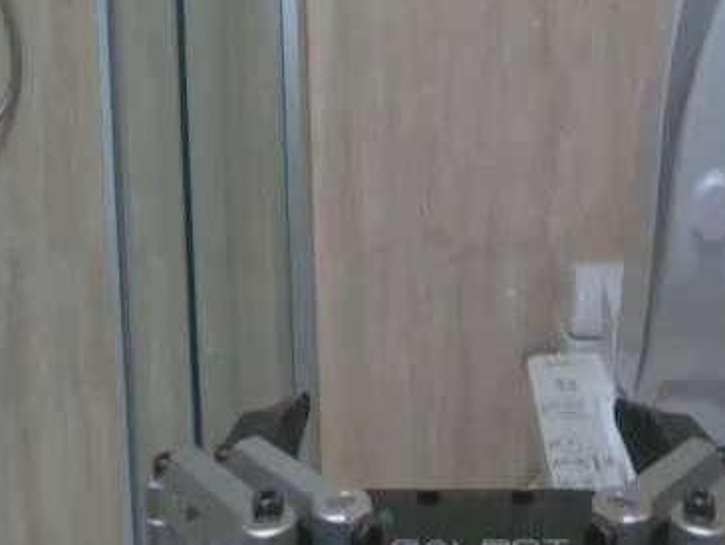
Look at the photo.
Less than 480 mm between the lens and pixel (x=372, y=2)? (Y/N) N
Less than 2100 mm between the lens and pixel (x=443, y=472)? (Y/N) Y
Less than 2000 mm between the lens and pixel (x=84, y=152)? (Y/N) Y
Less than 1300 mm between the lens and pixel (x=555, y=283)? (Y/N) Y
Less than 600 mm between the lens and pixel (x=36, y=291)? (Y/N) N
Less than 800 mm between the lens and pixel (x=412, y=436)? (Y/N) N
